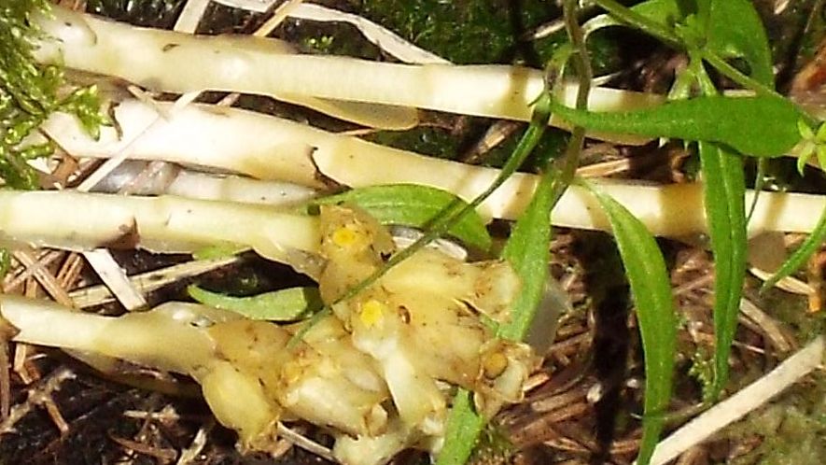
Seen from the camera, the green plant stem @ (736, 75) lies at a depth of 23.2 cm.
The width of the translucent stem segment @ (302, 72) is 0.6 cm.
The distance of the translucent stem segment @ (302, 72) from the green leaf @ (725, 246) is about 6.8 cm.
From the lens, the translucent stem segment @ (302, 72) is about 26.3 cm away.
